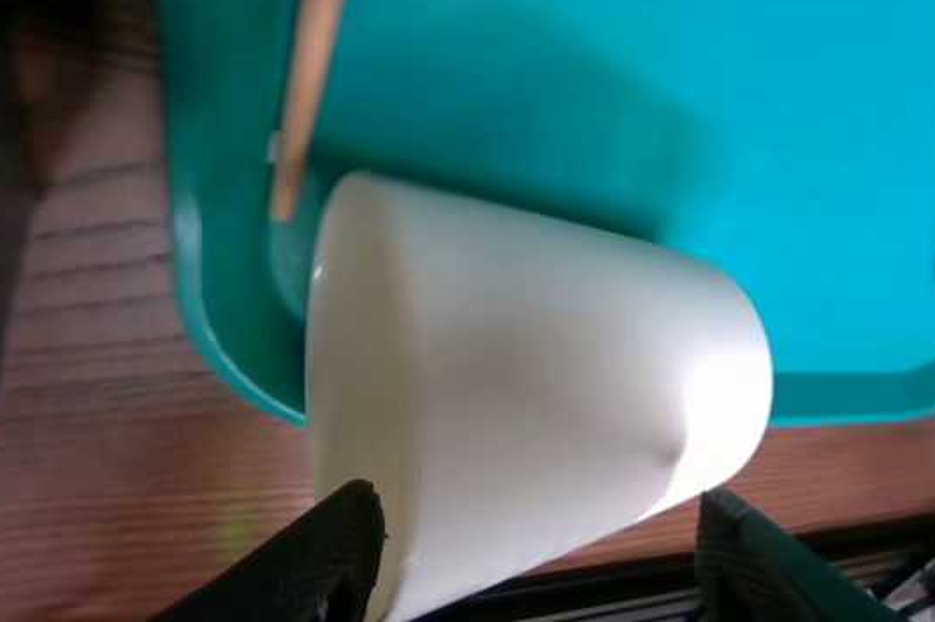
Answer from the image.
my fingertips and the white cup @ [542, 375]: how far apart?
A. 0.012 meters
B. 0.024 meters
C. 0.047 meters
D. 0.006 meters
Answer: B
